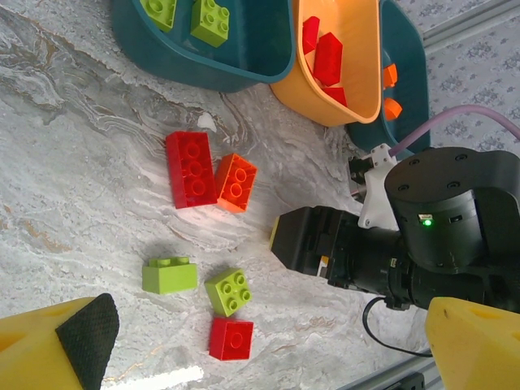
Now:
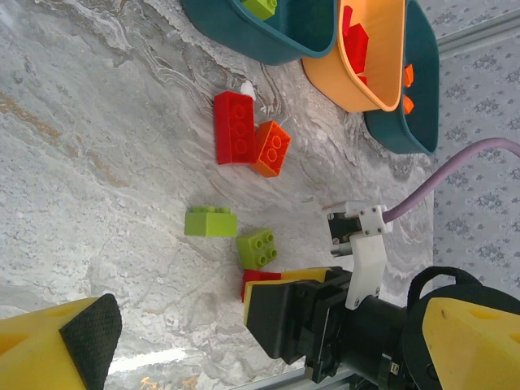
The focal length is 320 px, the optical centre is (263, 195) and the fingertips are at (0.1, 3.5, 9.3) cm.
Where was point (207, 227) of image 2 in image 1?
[160, 284]
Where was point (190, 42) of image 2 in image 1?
[133, 83]
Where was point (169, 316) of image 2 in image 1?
[131, 380]
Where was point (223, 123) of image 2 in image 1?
[176, 164]
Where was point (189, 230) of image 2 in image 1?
[146, 285]
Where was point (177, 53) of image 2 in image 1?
[119, 97]
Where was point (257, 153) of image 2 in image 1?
[217, 192]
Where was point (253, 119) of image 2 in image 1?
[211, 154]
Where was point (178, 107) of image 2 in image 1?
[124, 155]
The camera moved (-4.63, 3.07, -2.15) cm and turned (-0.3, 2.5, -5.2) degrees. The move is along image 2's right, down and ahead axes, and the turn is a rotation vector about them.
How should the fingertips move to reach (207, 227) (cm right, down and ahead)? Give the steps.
Same point in image 1: (160, 284)
Lens distortion: small
Without the rotation = (160, 284) rotated by (0.3, -2.5, 5.2) degrees = (137, 273)
Disparity in x = 137 − 207 = -70 px
Pixels from centre = 137 − 263 = -126 px
Depth = (focal length × move right − pixels from centre × move ahead) ÷ disparity = (320 × (-4.63) − (-126) × (-2.15)) ÷ (-70) = (-1481.6 − 270.9) ÷ (-70) = -1752.5 ÷ (-70) = 25.0 cm
Right of the camera = (x − centre x) × depth ÷ focal length = (207 − 263) × 25.0 ÷ 320 = -4.4 cm
Down from the camera = (y − centre y) × depth ÷ focal length = (227 − 195) × 25.0 ÷ 320 = 2.5 cm
From the fingertips = (right, down, depth) − fingertips = (-4.4, 2.5, 25.0) − (0.1, 3.5, 9.3) = (-4.5, -1.0, 15.7) cm
Between the fingers? no
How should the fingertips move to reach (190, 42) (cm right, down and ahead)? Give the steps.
Same point in image 1: (133, 83)
Lens distortion: small
Without the rotation = (133, 83) rotated by (0.3, -2.5, 5.2) degrees = (127, 67)
Disparity in x = 127 − 190 = -63 px
Pixels from centre = 127 − 263 = -136 px
Depth = (focal length × move right − pixels from centre × move ahead) ÷ disparity = (320 × (-4.63) − (-136) × (-2.15)) ÷ (-63) = (-1481.6 − 292.4) ÷ (-63) = -1774 ÷ (-63) = 28.2 cm
Right of the camera ≈ -6.5 cm
Down from the camera ≈ -13.6 cm
From the fingertips = (right, down, depth) − fingertips = (-6.5, -13.6, 28.2) − (0.1, 3.5, 9.3) = (-6.6, -17.1, 18.9) cm
Between the fingers? no
